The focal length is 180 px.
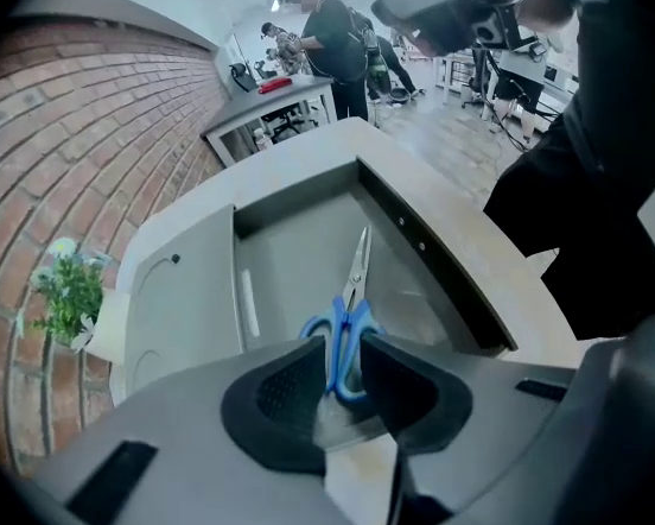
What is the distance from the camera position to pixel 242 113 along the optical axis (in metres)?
0.760

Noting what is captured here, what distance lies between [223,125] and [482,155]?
8.477 ft

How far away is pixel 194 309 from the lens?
0.131 meters

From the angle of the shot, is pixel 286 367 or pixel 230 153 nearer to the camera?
pixel 286 367

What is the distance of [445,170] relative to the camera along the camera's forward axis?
145.3 centimetres

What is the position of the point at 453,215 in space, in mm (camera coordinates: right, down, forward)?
(147, -54, 176)

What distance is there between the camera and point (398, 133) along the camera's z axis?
1946mm

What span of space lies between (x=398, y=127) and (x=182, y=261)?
2.902m

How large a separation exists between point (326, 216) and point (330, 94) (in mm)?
1183

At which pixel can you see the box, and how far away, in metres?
(286,276), 0.188 metres

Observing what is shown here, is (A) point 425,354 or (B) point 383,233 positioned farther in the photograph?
(B) point 383,233

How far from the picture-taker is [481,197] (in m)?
1.224

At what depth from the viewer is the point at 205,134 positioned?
30.27 inches

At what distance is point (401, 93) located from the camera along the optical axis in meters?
2.415

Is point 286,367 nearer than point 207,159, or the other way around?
point 286,367

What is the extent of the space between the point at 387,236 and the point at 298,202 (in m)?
0.116

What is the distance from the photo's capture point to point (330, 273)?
0.592 ft

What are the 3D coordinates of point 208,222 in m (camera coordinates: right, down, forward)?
(-0.135, -0.043, 0.181)

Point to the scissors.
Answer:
(348,307)
